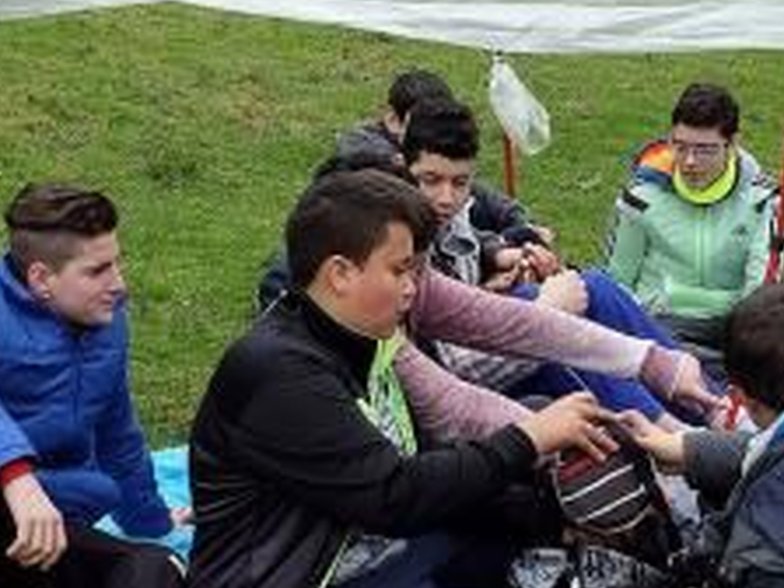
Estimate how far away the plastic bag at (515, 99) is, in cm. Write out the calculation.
Opposite edges: (488, 71), (548, 146)
True size: about 37.3 cm
Apparent size = sqrt((548 - 488)^2 + (146 - 71)^2) = 96 px
Focal length: about 1900 px
Depth = focal length * true size / apparent size = 1900 * 37.3 / 96 = 738.2 cm
